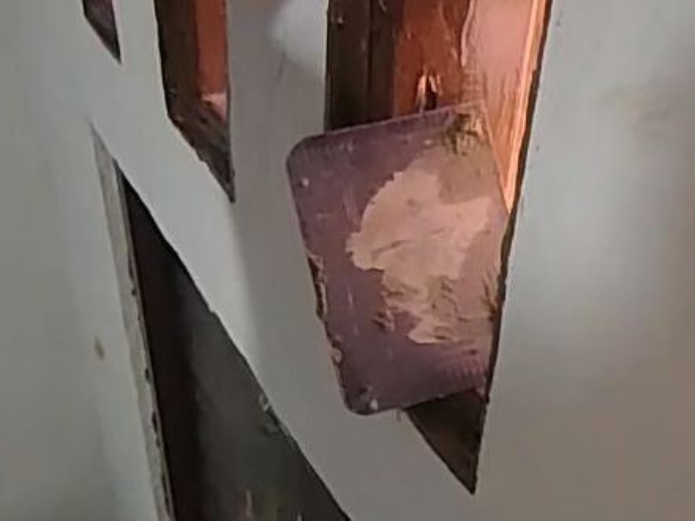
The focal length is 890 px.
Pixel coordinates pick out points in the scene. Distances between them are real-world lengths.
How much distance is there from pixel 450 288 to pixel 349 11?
0.491ft

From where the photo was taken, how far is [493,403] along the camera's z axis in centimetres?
38.5

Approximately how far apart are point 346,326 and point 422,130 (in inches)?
4.32

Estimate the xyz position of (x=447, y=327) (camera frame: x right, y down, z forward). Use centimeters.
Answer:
(5.2, 3.5, 45.8)

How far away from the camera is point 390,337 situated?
0.453 m

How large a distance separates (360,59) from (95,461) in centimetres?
173.1

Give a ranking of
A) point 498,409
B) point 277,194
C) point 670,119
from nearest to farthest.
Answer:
point 670,119 < point 498,409 < point 277,194

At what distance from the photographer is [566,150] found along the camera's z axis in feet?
1.009

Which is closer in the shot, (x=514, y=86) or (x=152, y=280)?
(x=514, y=86)

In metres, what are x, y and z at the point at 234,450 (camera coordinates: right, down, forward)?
(-0.178, 0.300, 1.389)

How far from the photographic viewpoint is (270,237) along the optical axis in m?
0.635

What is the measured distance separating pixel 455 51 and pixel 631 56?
19.3 centimetres

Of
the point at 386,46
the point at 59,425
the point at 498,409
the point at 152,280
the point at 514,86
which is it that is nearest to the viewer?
the point at 498,409

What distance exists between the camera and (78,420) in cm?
195.4

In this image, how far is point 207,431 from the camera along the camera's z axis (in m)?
1.414

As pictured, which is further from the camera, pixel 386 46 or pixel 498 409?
pixel 386 46

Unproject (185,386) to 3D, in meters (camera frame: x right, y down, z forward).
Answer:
(-0.257, 0.200, 1.401)

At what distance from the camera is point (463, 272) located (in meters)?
0.464

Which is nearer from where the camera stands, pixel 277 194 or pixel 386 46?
pixel 386 46

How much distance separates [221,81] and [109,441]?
1.431m

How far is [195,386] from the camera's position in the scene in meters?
1.385

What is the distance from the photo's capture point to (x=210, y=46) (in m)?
0.712
